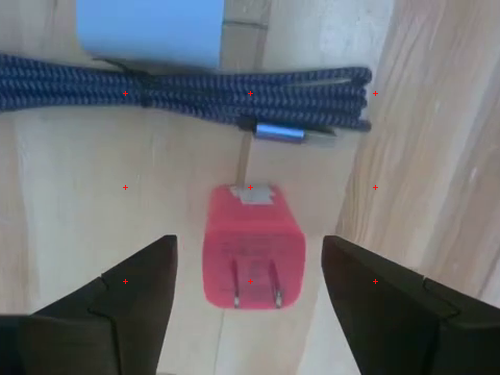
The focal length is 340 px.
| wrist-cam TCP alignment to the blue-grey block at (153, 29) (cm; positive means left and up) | [3.0, 6.5] |
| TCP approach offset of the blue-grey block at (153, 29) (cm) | 1.5 |
